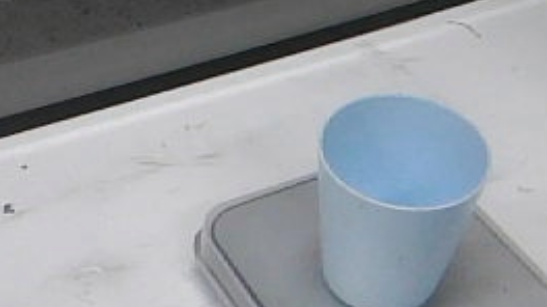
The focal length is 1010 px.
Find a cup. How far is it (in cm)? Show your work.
Location: (400, 175)
Edge pixels: (320, 205), (473, 205)
Size in pixels = 473 − 320 = 153 px
Physical size ≈ 6.6 cm
Distance from the camera = focal length × physical size ÷ size in pixels = 1010 × 6.6 ÷ 153 = 43.6 cm
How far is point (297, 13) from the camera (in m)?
0.669
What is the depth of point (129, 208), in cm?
57.1
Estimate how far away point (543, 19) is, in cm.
72.8
